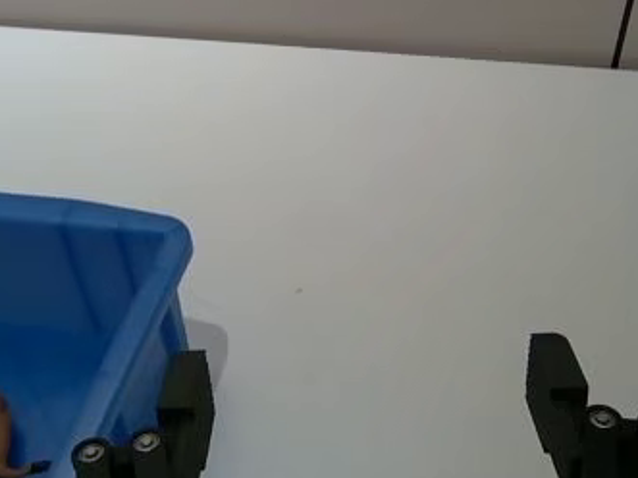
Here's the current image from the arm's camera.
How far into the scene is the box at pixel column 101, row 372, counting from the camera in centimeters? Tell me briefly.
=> Looks like 24.8 cm.
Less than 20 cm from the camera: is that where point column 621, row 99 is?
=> No.
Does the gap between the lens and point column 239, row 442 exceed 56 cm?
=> No.
